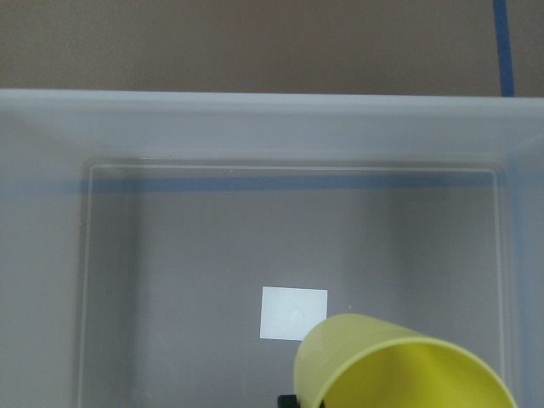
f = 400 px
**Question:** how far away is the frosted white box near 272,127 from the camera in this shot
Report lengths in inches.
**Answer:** 8.7 inches

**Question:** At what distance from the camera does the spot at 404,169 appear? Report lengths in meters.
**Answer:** 0.277 meters

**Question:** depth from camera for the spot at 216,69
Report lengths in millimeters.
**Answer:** 280 millimeters

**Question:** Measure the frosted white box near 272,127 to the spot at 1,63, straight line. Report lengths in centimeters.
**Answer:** 20.7 centimeters

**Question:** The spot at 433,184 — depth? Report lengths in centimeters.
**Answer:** 27.6 centimeters

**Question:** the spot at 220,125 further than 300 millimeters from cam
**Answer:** no

